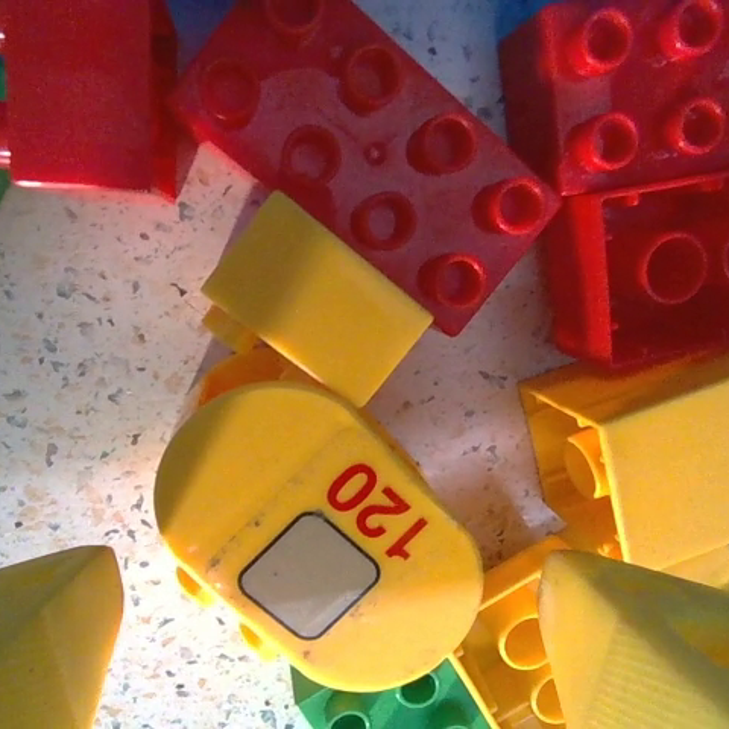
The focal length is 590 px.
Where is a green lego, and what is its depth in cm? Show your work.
Location: (433, 702)
Edges: (293, 694), (470, 694)
Span in pixels = 470 - 293 = 177 px
Real span ≈ 3.6 cm
Depth = focal length * real span / span in pixels = 590 * 3.6 / 177 = 12.0 cm
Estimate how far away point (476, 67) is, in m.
0.115
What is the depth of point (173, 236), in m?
0.115
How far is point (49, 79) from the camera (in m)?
0.080
